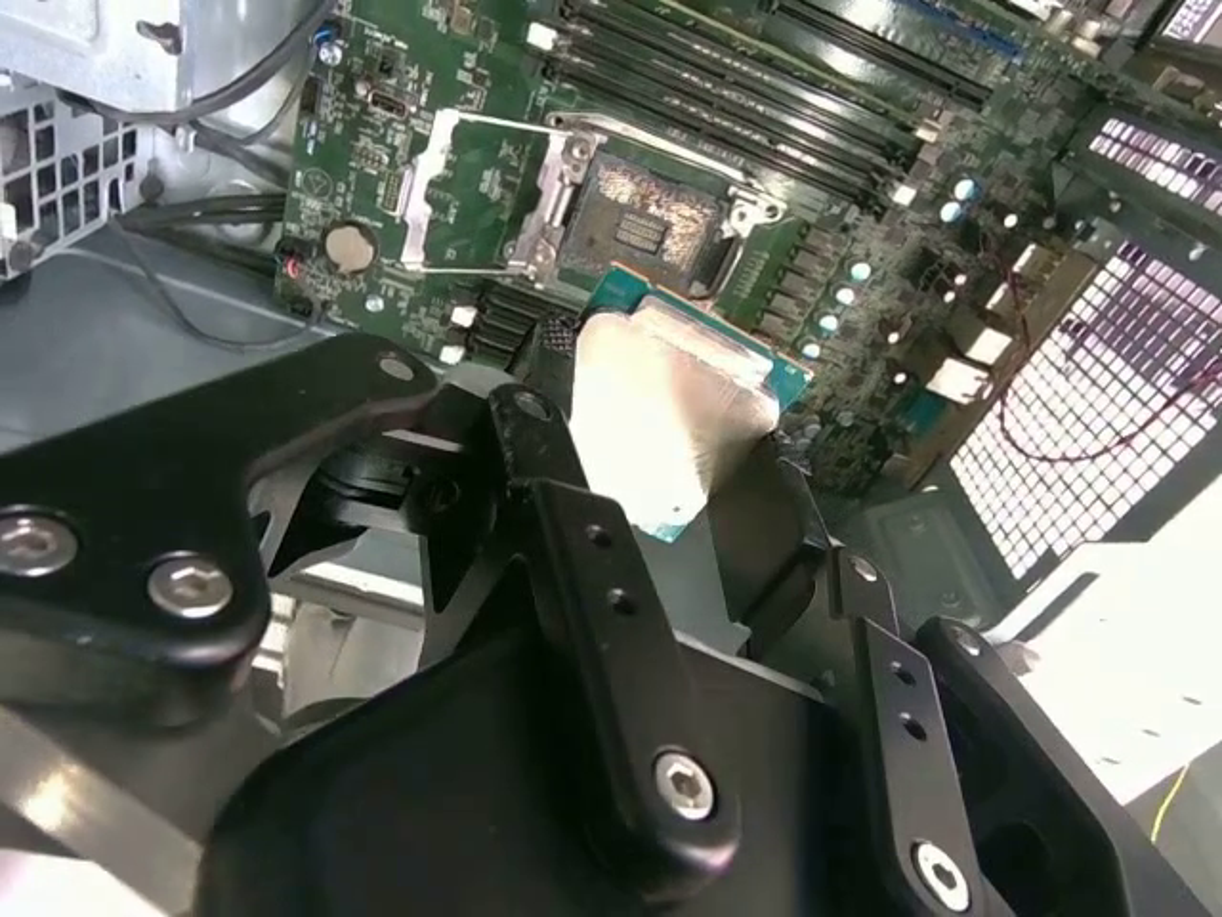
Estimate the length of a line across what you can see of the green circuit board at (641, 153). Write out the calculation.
Physical span ≈ 27.7 cm
Endpoints: (345, 53), (1001, 276)
Span in the image = √((1001 - 345)² + (276 - 53)²) = 693 px
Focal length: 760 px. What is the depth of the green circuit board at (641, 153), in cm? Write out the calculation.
Depth = focal length · physical span / span in the image = 760 · 27.7 / 693 = 30.4 cm
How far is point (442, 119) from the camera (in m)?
0.253
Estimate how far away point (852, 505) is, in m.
0.376
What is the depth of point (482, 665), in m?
0.073
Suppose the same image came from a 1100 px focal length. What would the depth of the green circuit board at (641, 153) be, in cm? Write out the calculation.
Depth = focal length · physical span / span in the image = 1100 · 27.7 / 693 = 44.0 cm
